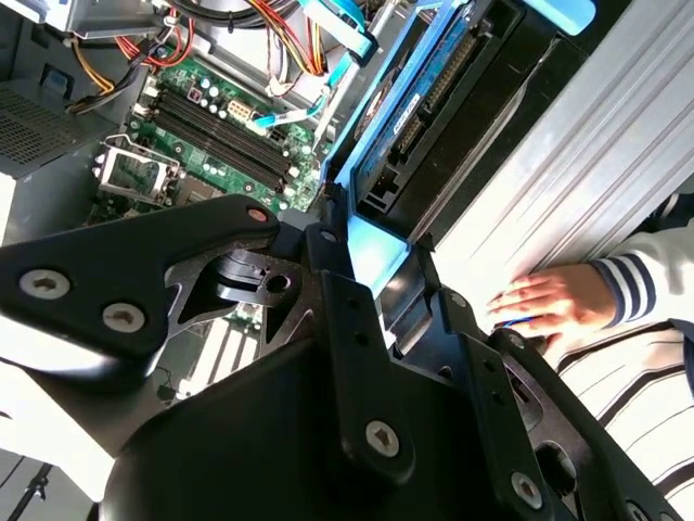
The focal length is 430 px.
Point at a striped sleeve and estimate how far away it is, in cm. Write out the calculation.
Location: (646, 274)
Edges: (641, 234), (647, 318)
Apparent size = sqrt((647 - 641)^2 + (318 - 234)^2) = 84 px
Physical size ≈ 9.6 cm
Distance = focal length * physical size / apparent size = 430 * 9.6 / 84 = 49.1 cm
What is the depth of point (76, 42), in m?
0.324
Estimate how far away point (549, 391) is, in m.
0.102
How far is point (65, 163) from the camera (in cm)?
33.8
